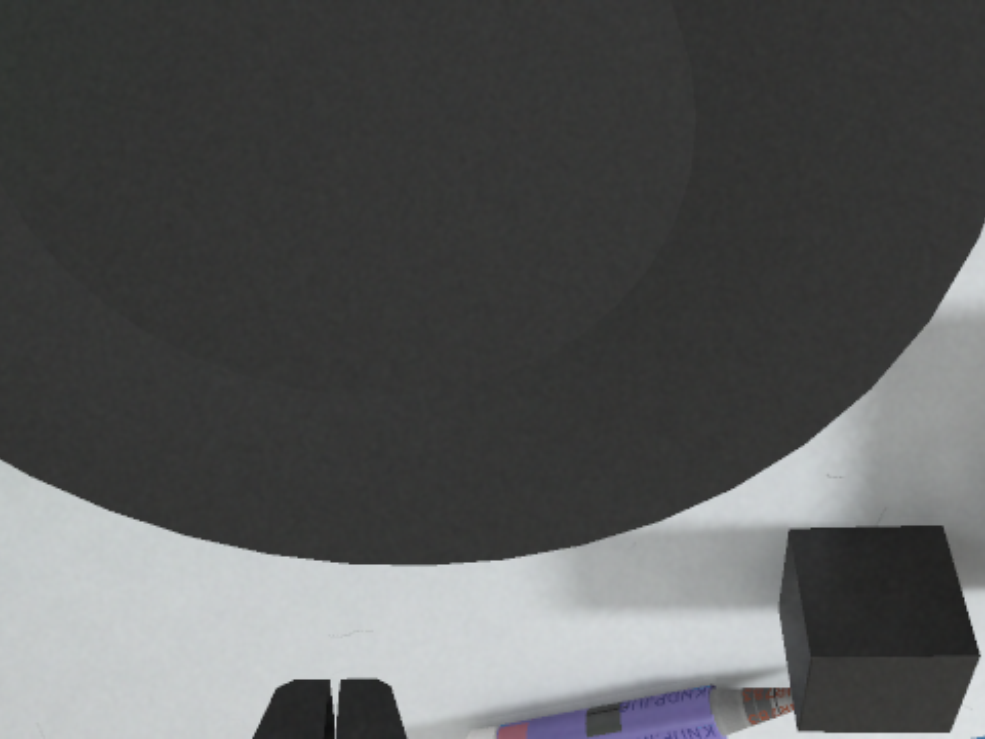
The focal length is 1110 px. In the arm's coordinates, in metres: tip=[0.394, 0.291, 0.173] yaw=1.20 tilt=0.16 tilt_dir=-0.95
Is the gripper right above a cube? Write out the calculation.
Cube: pixel (875, 629)
Going straight down, the gripper lands at: (442, 8)
Gap right in the image ≈ 0.111 m
Gap up in the image ≈ -0.149 m
Image right, in the arm's axes = (cos(yaw), sin(yaw)) = (cos(1.20), sin(1.20)) = (0.362, 0.932)
Image up, in the arm's axes = (-sin(yaw), cos(yaw)) = (-0.932, 0.362)
Move = gap right · image right + gap up · image up = 0.111 · (0.362, 0.932) + (-0.149) · (-0.932, 0.362) = (0.179, 0.050) m
Target = tip + move = (0.394, 0.291) + (0.179, 0.050) = (0.573, 0.341) m
Length of the move = √(0.179² + 0.050²) = 0.186 m
Lined up (within 0.02 m)? 0.186 ≥ 0.02, so no
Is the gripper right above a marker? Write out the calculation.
Marker: pixel (657, 717)
Going straight down, the gripper lands at: (442, 8)
Gap right in the image ≈ 0.070 m
Gap up in the image ≈ -0.243 m
Image right, in the arm's axes = (cos(yaw), sin(yaw)) = (cos(1.20), sin(1.20)) = (0.362, 0.932)
Image up, in the arm's axes = (-sin(yaw), cos(yaw)) = (-0.932, 0.362)
Move = gap right · image right + gap up · image up = 0.070 · (0.362, 0.932) + (-0.243) · (-0.932, 0.362) = (0.252, -0.023) m
Target = tip + move = (0.394, 0.291) + (0.252, -0.023) = (0.646, 0.268) m
Length of the move = √(0.252² + (-0.023)²) = 0.253 m
Lined up (within 0.02 m)? 0.253 ≥ 0.02, so no
